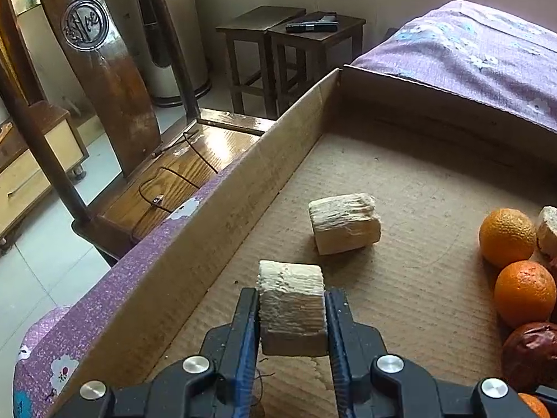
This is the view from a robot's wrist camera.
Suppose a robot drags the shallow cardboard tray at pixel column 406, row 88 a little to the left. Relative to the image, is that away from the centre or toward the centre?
toward the centre
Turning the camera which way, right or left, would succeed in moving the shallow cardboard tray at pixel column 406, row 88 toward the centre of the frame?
right
